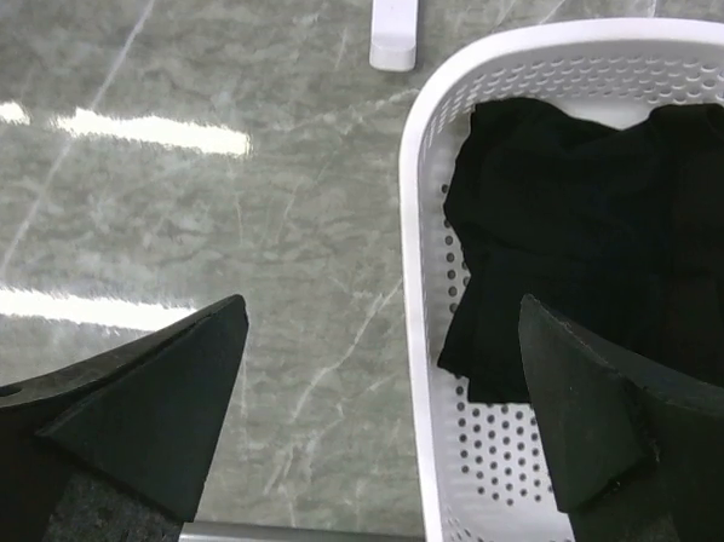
I need the approach-axis distance from the fingertips to the white perforated basket at (418, 264). Use a full sentence.
=> The approach depth from the fingertips to the white perforated basket at (418, 264) is about 7cm.
In the direction the gripper is pointing, how far off is the black underwear at (605, 240)? Use a full sentence.
=> The forward distance from the fingertips along the gripper's axis to the black underwear at (605, 240) is 13cm.
Quick one: lateral offset from the jaws to the black underwear at (605, 240)? Use a full sentence.
=> The sideways correction needed to align the end effector with the black underwear at (605, 240) is 14cm right.
